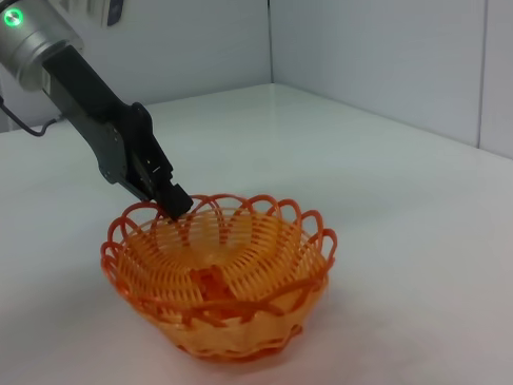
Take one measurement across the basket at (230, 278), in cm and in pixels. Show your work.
Physical size ≈ 12.2 cm
Opposite edges: (107, 278), (328, 278)
Size in the image = 328 − 107 = 221 px
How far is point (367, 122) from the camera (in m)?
0.733
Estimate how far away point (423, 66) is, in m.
0.669
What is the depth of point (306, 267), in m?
0.380
